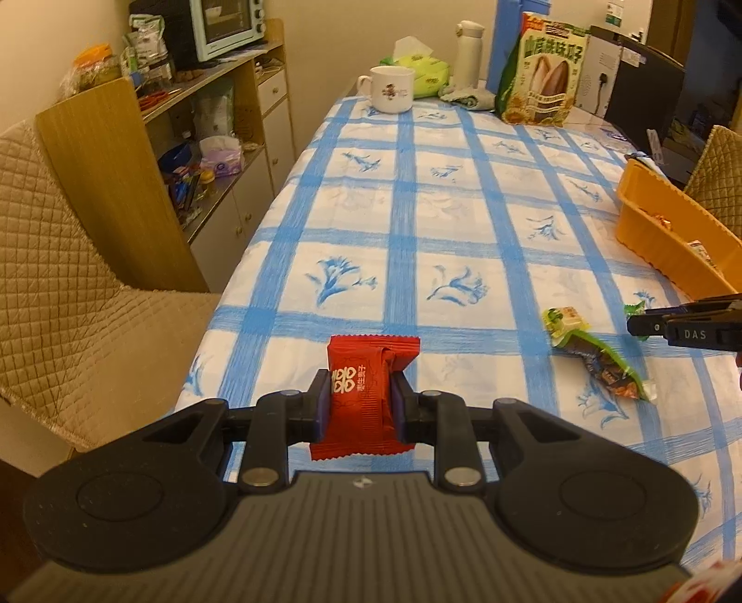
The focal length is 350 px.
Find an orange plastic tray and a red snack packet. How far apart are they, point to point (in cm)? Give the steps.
Orange plastic tray: at (653, 243), depth ≈ 31.4 cm
Red snack packet: at (361, 363), depth ≈ 13.3 cm
Difference across the image ≈ 37.4 cm
Depth difference = 31.4 - 13.3 = 18.1 cm
Distance = √(difference across the image² + depth difference²) = √(37.4² + 18.1²) = 41.5 cm
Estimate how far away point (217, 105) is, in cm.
100.8
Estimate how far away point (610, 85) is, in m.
0.764
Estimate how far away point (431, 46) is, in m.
1.057
